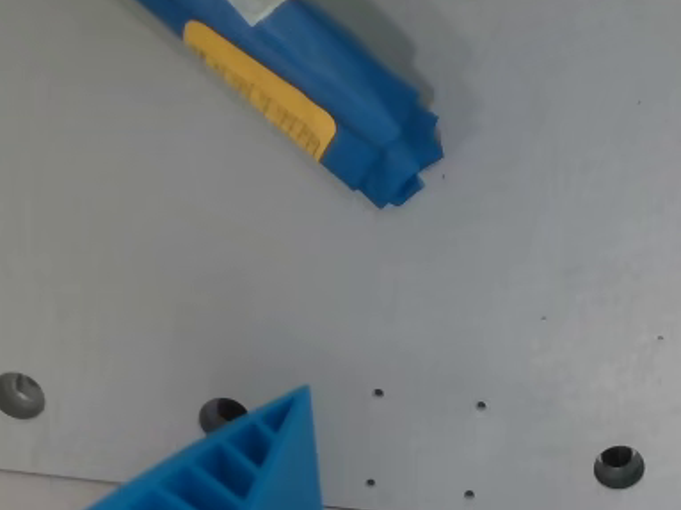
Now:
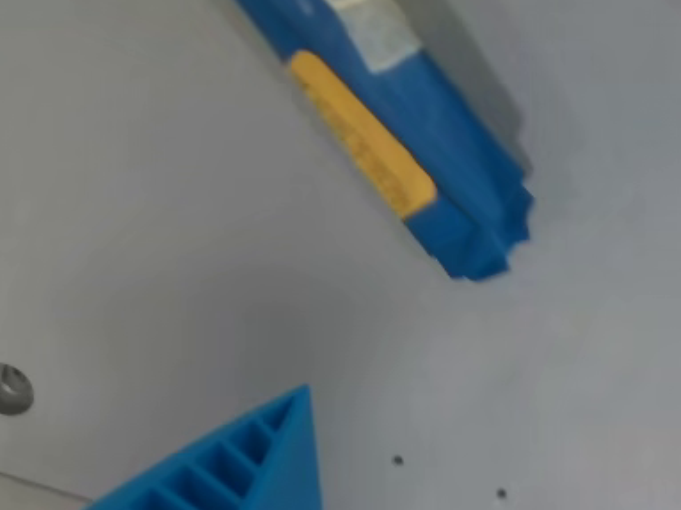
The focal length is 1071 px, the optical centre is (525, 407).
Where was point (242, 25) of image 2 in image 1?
[141, 14]
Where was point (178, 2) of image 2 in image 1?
[81, 7]
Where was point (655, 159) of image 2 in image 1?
[544, 55]
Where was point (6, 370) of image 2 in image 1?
[19, 379]
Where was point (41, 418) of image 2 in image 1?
[56, 417]
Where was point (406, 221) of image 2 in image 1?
[323, 161]
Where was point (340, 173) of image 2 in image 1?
[260, 132]
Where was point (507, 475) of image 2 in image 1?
[481, 386]
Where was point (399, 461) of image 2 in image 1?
[379, 393]
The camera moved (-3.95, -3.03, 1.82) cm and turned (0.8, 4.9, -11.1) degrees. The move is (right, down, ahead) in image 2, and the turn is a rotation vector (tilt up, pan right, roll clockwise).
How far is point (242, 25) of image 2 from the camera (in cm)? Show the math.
In image 1: (141, 14)
Lens distortion: small
Without the rotation = (141, 14) rotated by (-0.8, -4.9, 11.1) degrees = (122, -59)
Shift in x = 122 − 242 = -120 px
Pixels from centre = 122 − 525 = -403 px
Depth = (focal length × move right − pixels from centre × move ahead) ÷ shift = (1071 × (-3.95) − (-403) × 1.82) ÷ (-120) = (-4230.45 − (-733.46)) ÷ (-120) = -3496.99 ÷ (-120) = 29.1 cm
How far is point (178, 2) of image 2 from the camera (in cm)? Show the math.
In image 1: (81, 7)
Lens distortion: small
Without the rotation = (81, 7) rotated by (-0.8, -4.9, 11.1) degrees = (61, -80)
Shift in x = 61 − 178 = -117 px
Pixels from centre = 61 − 525 = -464 px
Depth = (focal length × move right − pixels from centre × move ahead) ÷ shift = (1071 × (-3.95) − (-464) × 1.82) ÷ (-117) = (-4230.45 − (-844.48)) ÷ (-117) = -3385.97 ÷ (-117) = 28.9 cm
